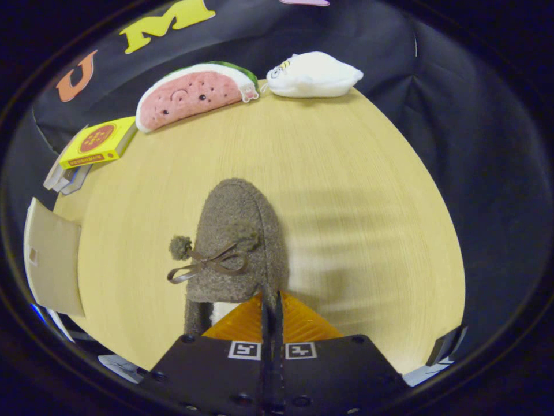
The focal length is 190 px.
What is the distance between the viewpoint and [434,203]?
0.203 m

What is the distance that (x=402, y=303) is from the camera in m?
0.150

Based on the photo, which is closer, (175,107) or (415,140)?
(175,107)

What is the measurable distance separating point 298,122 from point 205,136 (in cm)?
18.1

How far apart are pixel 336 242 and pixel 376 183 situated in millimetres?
114

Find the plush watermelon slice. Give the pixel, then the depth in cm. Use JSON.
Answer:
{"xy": [191, 92], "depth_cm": 29.2}

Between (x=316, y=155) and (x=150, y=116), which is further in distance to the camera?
(x=150, y=116)

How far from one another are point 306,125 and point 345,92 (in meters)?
0.155

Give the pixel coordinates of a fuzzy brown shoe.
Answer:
(237, 242)

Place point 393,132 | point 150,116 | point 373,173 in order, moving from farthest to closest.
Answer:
1. point 150,116
2. point 393,132
3. point 373,173

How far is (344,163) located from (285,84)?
233mm

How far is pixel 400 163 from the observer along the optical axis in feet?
0.794

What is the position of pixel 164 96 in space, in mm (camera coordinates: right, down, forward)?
(-253, -287, 278)

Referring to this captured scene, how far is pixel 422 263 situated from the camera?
6.63 inches

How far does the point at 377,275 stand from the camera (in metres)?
0.173

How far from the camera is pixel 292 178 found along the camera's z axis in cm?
24.7

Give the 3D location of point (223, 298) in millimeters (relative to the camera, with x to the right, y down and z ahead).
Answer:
(-44, 84, 130)

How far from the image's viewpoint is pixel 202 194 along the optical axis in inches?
9.95

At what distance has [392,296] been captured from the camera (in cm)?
15.8
